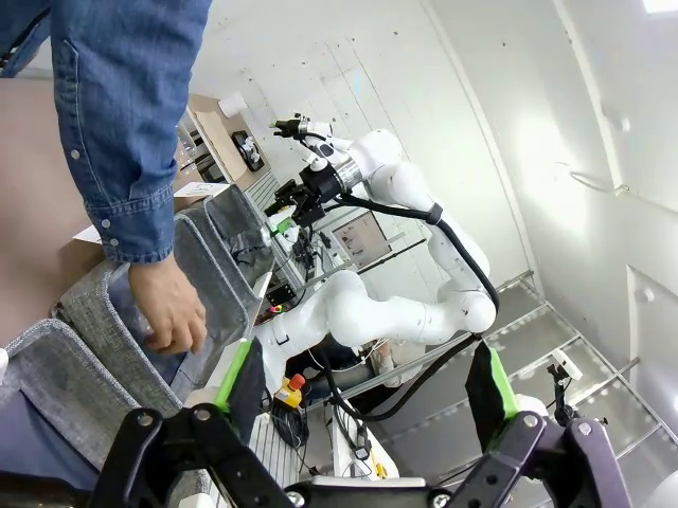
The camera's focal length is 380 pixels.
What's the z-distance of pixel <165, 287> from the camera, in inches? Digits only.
15.7
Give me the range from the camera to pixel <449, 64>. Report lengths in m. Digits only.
3.168
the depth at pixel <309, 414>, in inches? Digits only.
50.6
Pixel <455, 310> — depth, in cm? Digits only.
87.8
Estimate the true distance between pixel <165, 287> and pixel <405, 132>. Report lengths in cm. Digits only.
333.5
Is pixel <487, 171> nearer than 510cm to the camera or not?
yes
